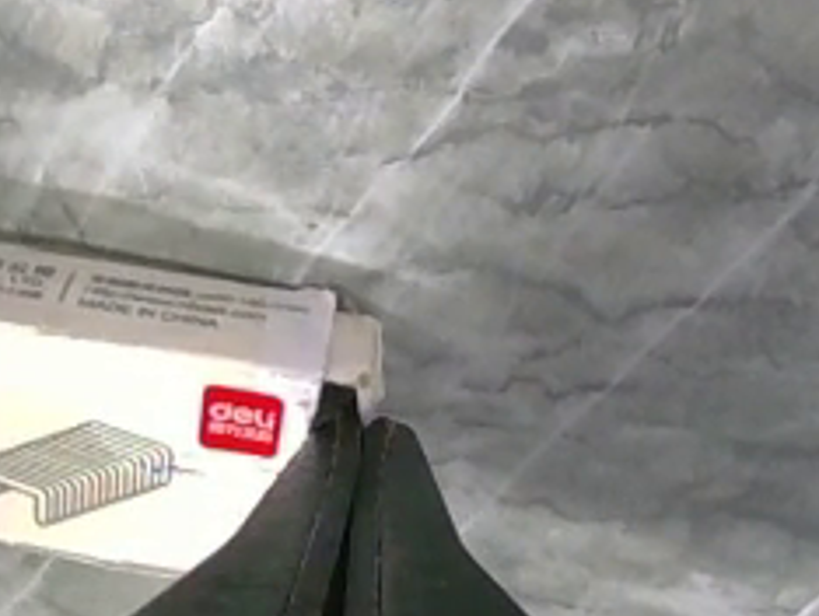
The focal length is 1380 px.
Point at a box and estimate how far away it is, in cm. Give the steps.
Location: (85, 407)
Endpoints: (52, 548), (97, 261)
Apparent size = √((97 - 52)² + (548 - 261)²) = 291 px
Actual size ≈ 3.2 cm
Distance = focal length · actual size / apparent size = 1380 · 3.2 / 291 = 15.2 cm
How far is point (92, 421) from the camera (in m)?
0.14
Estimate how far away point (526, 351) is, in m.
0.15
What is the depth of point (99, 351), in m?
0.14
